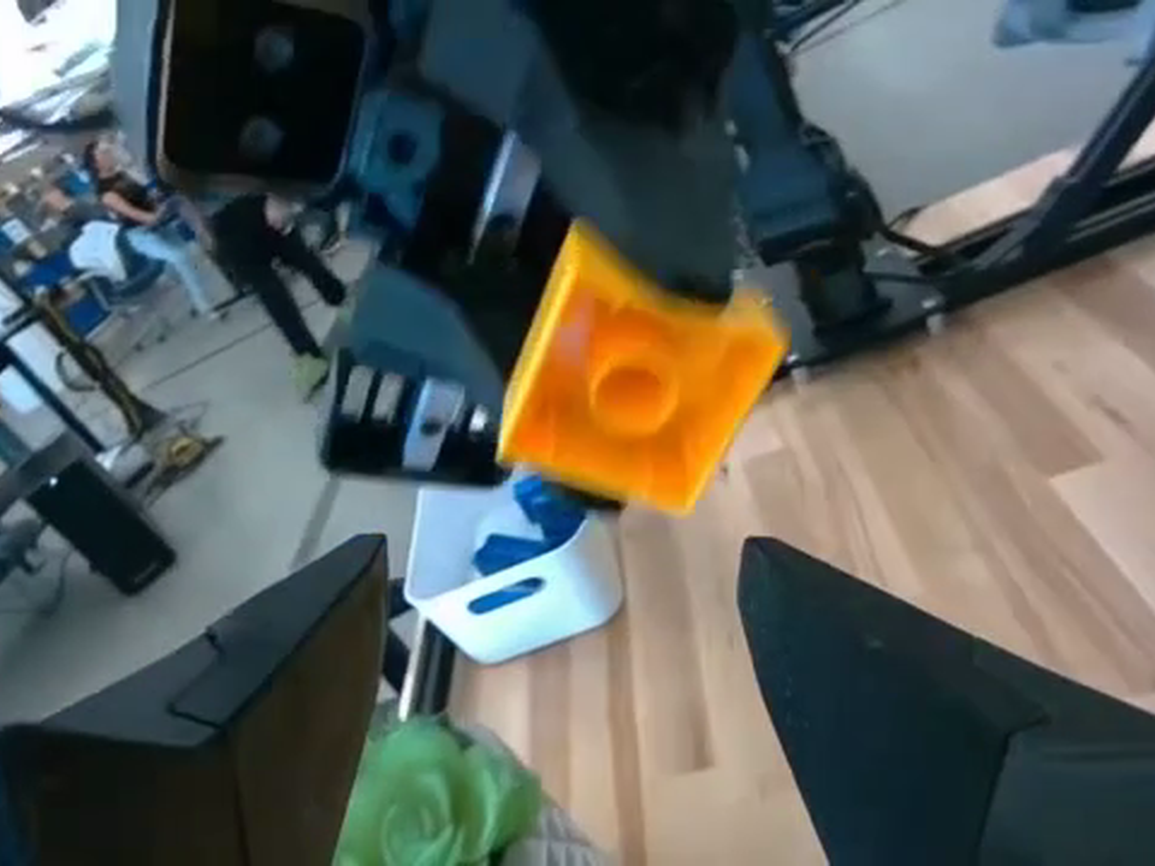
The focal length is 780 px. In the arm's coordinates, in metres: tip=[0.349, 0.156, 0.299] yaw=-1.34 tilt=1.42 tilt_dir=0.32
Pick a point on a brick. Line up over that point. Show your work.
Brick: at (636, 371)
Where the gripper would land: below the picture
Error right in the picture ≈ 0.019 m
Error up in the picture ≈ 0.023 m
Picture right, in the arm's axes = (cos(yaw), sin(yaw)) = (cos(-1.34), sin(-1.34)) = (0.229, -0.973)
Picture up, in the arm's axes = (-sin(yaw), cos(yaw)) = (0.973, 0.229)
Move = error right * picture right + error up * picture up = 0.019 * (0.229, -0.973) + 0.023 * (0.973, 0.229) = (0.027, -0.013) m
Goal = tip + move = (0.349, 0.156) + (0.027, -0.013) = (0.376, 0.143) m
Length of the move = sqrt(0.027^2 + (-0.013)^2) = 0.030 m
Lined up already (within 0.02 m)? 0.030 >= 0.02, so no
